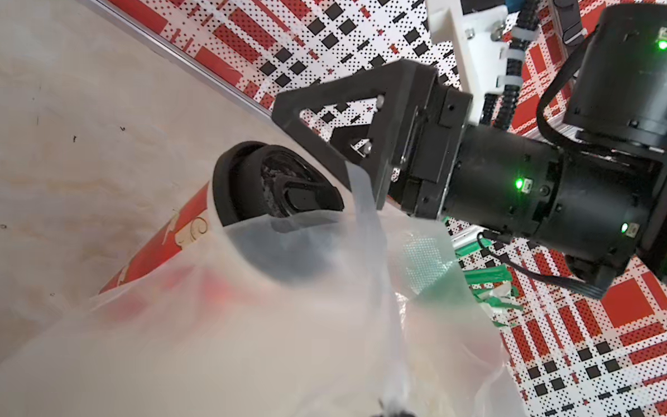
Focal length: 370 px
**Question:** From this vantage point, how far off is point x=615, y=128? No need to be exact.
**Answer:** In this image, the depth of point x=615, y=128 is roughly 17 cm.

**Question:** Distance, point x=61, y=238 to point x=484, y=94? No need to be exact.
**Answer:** In the real scene, point x=61, y=238 and point x=484, y=94 are separated by 32 cm, point to point.

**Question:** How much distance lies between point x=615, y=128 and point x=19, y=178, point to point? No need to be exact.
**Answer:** The estimated distance from point x=19, y=178 to point x=615, y=128 is 39 cm.

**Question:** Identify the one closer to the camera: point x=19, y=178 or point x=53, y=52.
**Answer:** Of point x=19, y=178 and point x=53, y=52, the lower depth value goes to point x=19, y=178.

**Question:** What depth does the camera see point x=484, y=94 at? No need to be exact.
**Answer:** The distance between the lens and point x=484, y=94 is 22 cm.

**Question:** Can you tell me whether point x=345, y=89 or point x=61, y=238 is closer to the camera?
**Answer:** Comparing how far point x=345, y=89 and point x=61, y=238 are from the camera, the nearer is point x=345, y=89.

